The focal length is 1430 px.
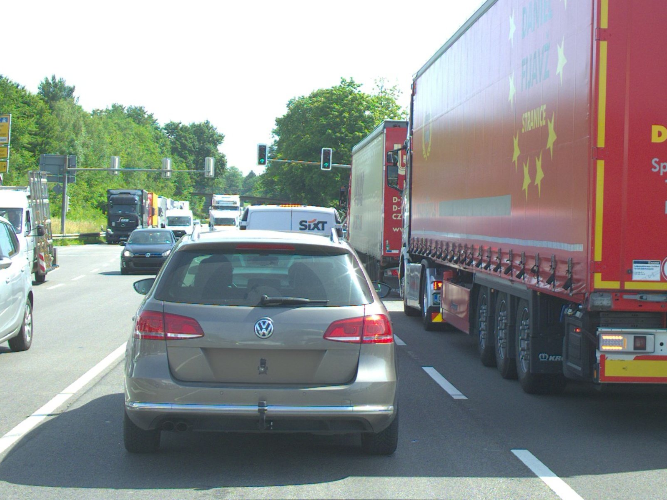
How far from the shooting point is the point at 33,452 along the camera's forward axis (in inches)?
370

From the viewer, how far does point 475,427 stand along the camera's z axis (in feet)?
36.2

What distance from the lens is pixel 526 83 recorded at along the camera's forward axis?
13.5 metres

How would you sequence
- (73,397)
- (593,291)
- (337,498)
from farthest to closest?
(73,397) > (593,291) > (337,498)

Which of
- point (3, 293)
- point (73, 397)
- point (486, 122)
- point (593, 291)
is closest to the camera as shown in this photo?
point (593, 291)

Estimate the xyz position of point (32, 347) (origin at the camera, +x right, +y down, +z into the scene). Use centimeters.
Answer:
(-366, 118, 1740)

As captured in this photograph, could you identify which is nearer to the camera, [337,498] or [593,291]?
[337,498]

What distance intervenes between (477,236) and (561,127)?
507 cm

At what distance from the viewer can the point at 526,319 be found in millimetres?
13802

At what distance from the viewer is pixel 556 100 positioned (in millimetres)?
12002

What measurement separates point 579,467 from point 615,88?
2.65m

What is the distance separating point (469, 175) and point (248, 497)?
399 inches

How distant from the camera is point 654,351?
10352 millimetres

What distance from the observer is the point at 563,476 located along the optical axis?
8774 mm

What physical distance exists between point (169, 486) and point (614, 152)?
157 inches

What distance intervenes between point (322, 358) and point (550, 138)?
441cm

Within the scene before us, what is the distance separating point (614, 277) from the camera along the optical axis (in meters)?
10.3

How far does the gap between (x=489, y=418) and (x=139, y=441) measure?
11.2 feet

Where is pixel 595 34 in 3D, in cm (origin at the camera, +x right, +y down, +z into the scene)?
(189, -155, 1030)

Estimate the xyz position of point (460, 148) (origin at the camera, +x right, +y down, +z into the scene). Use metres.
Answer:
(1.64, -1.31, 18.45)

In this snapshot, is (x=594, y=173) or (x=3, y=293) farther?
(x=3, y=293)

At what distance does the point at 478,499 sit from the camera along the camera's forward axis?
8.03 metres

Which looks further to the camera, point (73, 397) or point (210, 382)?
point (73, 397)
